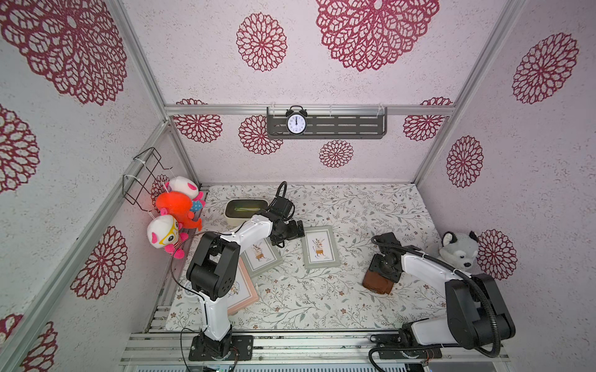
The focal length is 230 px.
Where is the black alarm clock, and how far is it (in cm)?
(296, 121), 91.2 cm
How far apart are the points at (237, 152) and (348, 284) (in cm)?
78.7
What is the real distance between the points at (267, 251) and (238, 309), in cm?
24.6
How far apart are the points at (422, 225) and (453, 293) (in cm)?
67.9
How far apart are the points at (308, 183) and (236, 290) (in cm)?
65.5
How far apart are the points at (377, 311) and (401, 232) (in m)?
0.38
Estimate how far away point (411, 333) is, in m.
0.66
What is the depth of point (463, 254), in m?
0.77
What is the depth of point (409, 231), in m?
1.05
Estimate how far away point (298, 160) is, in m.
1.17
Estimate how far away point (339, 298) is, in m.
0.86
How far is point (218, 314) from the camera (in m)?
0.59
